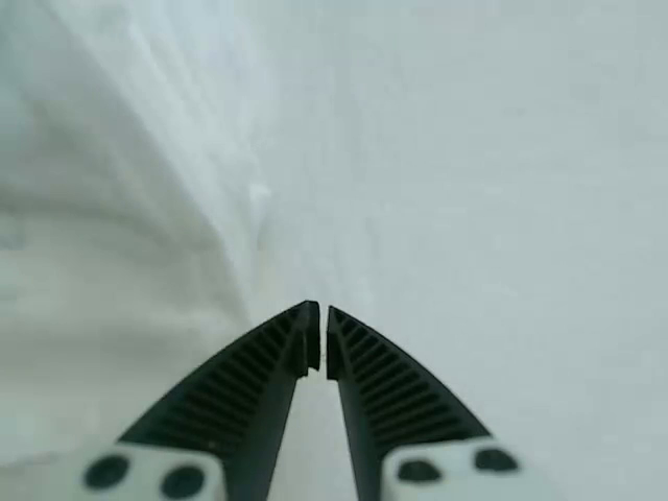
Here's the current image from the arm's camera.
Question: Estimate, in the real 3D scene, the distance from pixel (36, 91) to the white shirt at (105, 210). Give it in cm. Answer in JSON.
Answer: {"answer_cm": 4.1}

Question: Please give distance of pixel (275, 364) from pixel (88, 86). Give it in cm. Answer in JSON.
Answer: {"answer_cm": 10.7}

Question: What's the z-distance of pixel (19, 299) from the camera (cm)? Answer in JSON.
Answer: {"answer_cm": 16.4}

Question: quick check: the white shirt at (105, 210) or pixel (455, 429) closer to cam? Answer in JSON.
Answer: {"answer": "pixel (455, 429)"}

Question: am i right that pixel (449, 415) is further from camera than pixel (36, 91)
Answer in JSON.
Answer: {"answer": false}

